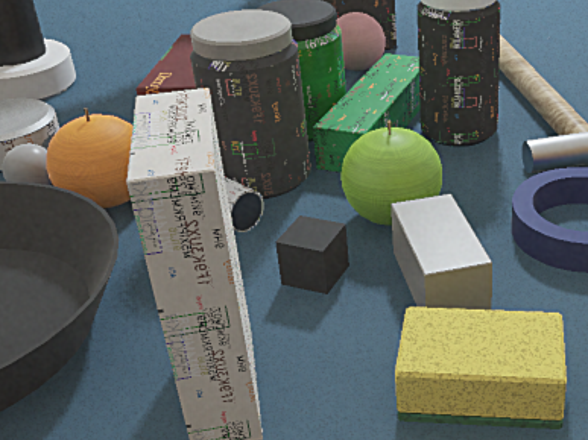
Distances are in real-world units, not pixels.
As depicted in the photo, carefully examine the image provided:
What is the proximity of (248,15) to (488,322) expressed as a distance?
32.0 cm

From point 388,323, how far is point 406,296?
30mm

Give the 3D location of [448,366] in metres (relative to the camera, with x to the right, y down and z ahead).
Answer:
(0.082, 0.078, 0.443)

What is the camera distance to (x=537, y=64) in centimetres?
86.3

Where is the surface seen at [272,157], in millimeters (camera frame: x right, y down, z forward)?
(-15, -48, 660)

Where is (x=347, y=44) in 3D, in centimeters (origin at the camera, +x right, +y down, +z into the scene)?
(5.4, -17.6, 85.2)

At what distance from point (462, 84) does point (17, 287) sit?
368 millimetres

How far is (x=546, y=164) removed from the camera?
662 mm

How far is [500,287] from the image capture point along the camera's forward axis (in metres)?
0.553

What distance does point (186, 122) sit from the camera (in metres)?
0.422

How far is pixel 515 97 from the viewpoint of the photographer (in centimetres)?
79.9

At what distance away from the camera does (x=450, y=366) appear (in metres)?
0.443

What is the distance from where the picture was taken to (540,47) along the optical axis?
0.902 meters

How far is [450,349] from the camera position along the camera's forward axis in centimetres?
45.4

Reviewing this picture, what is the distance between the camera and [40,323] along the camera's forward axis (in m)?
0.571
